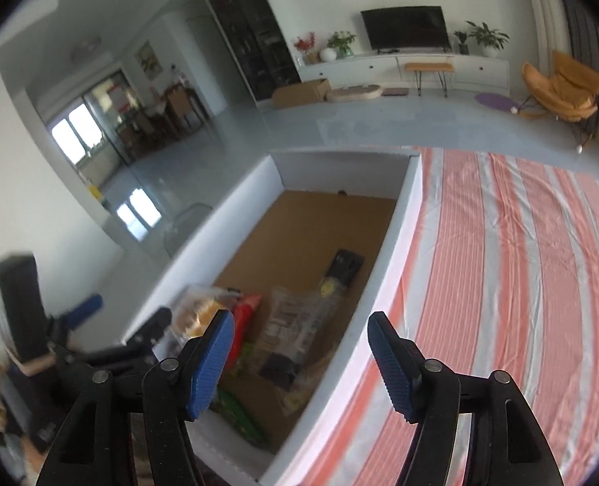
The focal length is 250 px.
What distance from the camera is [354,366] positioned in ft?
0.715

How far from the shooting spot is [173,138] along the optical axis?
376.7 centimetres

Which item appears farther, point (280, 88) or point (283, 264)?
point (280, 88)

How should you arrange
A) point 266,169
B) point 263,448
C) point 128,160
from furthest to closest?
point 128,160, point 266,169, point 263,448

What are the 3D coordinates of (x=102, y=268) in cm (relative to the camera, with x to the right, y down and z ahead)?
(-179.2, 22.1, 178.1)

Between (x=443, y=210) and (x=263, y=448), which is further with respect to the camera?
(x=443, y=210)

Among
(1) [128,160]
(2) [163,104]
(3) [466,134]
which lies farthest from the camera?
(1) [128,160]

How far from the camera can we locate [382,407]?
0.788ft

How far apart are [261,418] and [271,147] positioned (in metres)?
2.293

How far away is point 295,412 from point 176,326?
0.214m

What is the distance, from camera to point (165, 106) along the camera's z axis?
10.909ft

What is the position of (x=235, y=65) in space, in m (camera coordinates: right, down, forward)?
(-1.198, -3.383, 3.816)

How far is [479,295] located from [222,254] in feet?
1.456

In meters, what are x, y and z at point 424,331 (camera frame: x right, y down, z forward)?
(0.162, 0.114, 0.284)

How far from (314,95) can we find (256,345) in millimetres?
2922

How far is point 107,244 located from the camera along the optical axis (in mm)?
1795

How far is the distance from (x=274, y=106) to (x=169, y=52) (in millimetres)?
2459

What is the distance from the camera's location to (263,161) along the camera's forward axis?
1.669 ft

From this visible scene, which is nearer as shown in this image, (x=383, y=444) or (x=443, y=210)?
(x=383, y=444)

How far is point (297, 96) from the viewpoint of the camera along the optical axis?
2.666 m

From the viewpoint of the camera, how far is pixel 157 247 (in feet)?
6.018

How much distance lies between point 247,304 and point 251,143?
2.454m

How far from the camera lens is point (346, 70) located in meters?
2.394
